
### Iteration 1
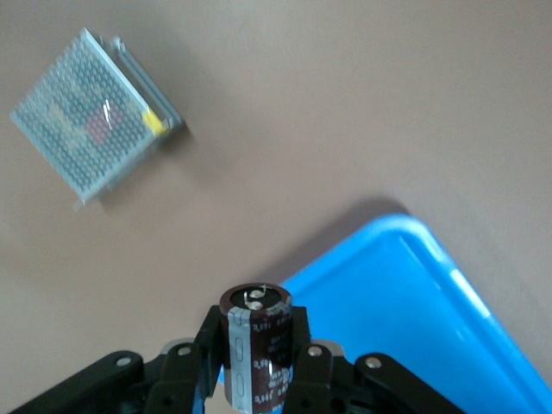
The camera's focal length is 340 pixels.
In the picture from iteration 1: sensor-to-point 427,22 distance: 273 mm
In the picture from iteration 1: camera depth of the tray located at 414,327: 341 mm

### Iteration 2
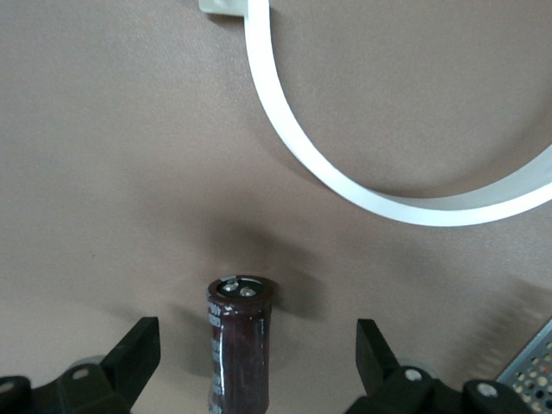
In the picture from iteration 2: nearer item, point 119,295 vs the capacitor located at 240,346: the capacitor located at 240,346

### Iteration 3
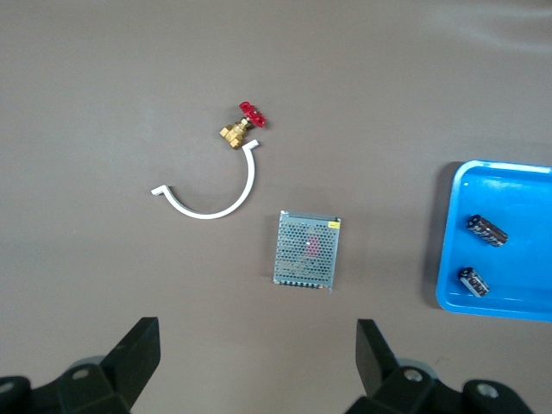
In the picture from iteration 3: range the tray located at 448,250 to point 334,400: 348 mm
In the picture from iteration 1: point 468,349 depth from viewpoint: 340 mm
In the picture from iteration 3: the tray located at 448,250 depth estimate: 561 mm
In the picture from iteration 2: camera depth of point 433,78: 145 mm
